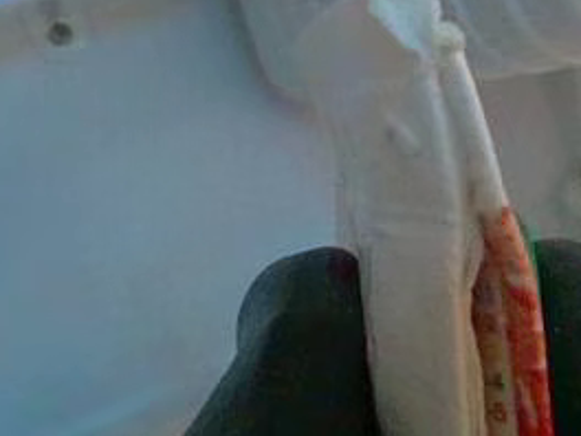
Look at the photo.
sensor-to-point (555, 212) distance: 373 millimetres
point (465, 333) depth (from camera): 63 millimetres
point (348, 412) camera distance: 63 millimetres
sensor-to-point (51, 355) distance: 313 millimetres
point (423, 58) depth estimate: 65 millimetres
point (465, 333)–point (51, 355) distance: 269 millimetres
